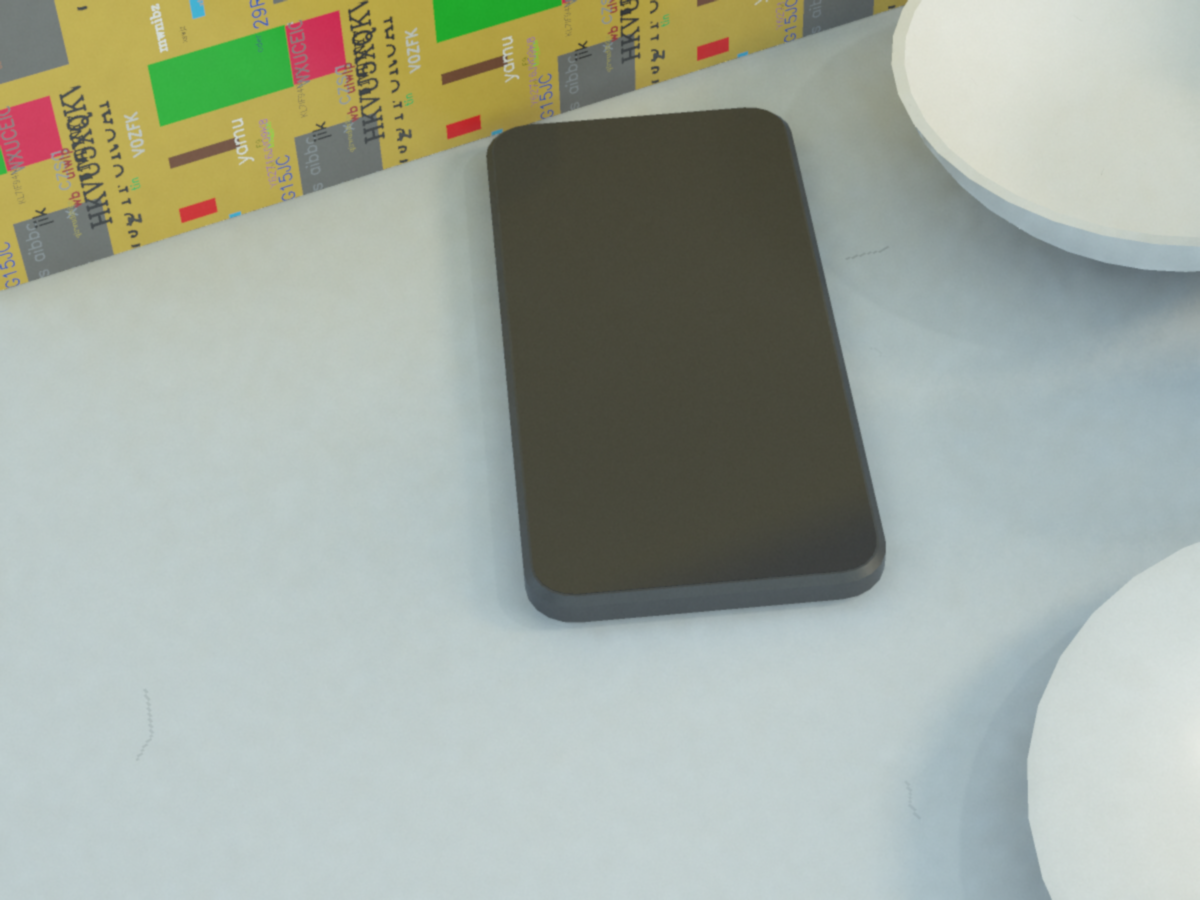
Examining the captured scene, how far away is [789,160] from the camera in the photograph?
57.6 centimetres

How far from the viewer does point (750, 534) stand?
1.621 ft

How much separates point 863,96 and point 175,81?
173 mm

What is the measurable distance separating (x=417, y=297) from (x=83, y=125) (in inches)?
3.33

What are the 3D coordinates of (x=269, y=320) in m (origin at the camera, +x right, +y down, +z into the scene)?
(-0.076, -0.030, 0.554)

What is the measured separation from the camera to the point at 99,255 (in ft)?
1.866

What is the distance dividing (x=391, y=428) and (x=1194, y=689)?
181mm

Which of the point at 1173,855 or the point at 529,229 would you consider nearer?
the point at 1173,855

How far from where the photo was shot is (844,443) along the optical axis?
1.676ft

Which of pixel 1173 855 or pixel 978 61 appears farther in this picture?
pixel 978 61

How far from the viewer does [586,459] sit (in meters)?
0.510

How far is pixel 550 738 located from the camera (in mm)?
470

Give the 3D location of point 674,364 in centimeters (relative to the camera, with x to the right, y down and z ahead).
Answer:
(1.6, -1.9, 52.9)

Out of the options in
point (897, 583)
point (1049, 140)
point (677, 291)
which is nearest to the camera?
point (897, 583)

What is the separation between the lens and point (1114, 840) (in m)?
0.436

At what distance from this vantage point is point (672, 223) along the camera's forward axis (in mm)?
561

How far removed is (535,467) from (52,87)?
0.138 metres
